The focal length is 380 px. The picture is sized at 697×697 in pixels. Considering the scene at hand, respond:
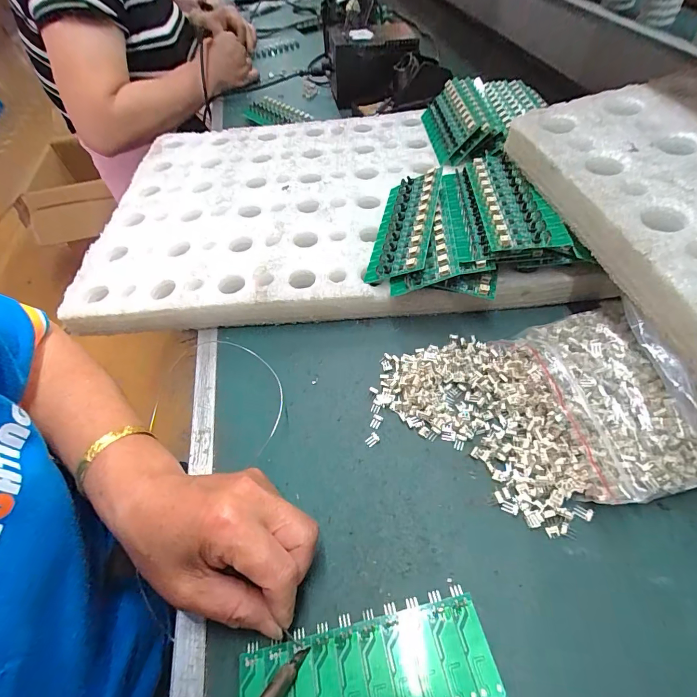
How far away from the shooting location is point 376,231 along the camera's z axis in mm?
400

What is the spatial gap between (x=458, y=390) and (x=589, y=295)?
15.8 cm

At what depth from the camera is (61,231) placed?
4.448ft

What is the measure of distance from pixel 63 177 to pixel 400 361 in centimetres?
200.0

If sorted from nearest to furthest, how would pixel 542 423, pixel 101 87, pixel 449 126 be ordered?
pixel 542 423, pixel 449 126, pixel 101 87

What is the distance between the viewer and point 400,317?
0.370m

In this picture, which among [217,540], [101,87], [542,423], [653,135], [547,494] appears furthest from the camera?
[101,87]

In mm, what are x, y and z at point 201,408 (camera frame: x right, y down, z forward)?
(-128, 52, 328)

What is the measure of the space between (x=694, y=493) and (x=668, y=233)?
0.177 metres

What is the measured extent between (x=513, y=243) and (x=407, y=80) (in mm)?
460

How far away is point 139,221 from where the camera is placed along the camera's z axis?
454 mm

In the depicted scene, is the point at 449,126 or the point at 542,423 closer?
the point at 542,423

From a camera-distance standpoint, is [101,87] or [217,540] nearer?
[217,540]

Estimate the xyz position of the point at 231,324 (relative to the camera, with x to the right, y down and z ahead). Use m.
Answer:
(-0.116, -0.024, 0.375)

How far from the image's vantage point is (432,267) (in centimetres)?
33.2

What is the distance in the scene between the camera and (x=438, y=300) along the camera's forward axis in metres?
0.352

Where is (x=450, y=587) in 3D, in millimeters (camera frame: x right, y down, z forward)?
(63, 148, 233)

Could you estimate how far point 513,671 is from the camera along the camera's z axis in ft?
0.693

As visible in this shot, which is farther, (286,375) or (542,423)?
(286,375)

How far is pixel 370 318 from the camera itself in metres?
0.371

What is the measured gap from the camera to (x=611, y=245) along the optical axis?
27.5 centimetres

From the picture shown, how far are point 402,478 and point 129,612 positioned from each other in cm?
24.0

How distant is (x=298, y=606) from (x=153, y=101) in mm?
825
